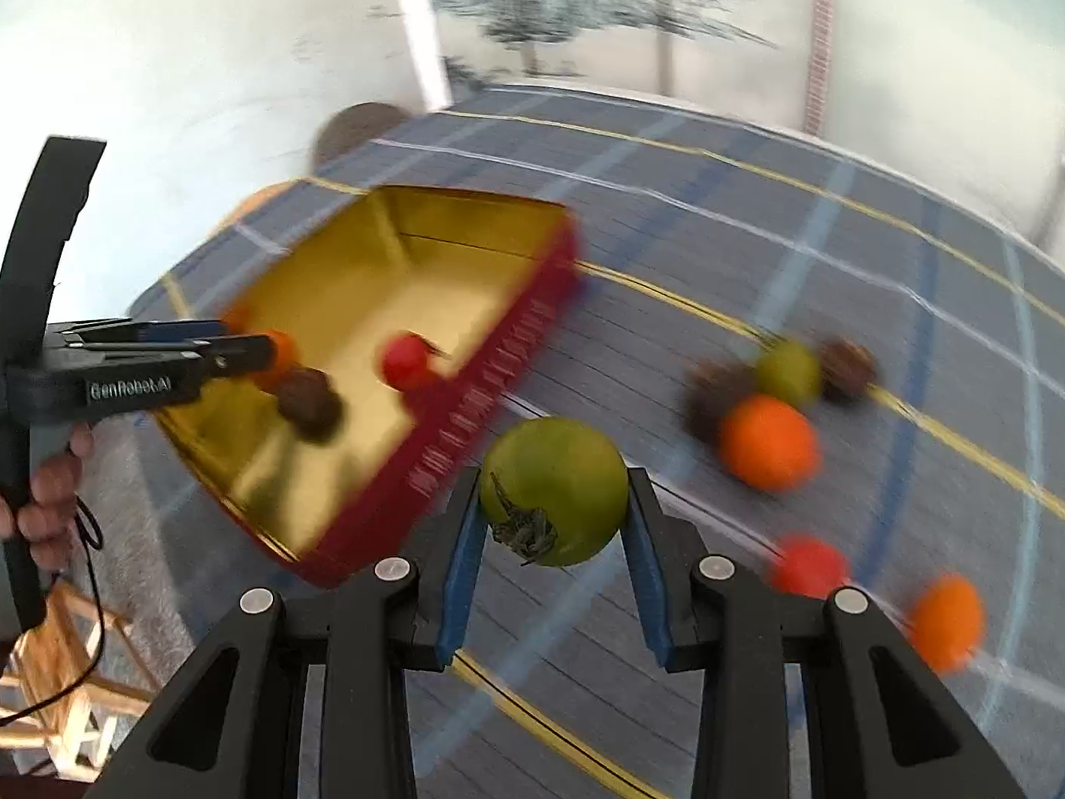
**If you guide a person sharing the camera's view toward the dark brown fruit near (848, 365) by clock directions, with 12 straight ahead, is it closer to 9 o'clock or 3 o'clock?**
3 o'clock

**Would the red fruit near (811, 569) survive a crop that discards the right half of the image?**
no

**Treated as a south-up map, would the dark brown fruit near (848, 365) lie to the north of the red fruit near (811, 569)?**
no

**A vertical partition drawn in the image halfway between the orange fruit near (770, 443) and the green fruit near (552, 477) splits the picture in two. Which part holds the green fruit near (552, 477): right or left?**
left

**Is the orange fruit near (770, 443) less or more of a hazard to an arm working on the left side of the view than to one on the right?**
less

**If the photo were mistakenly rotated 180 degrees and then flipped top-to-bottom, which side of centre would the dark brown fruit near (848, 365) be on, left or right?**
left

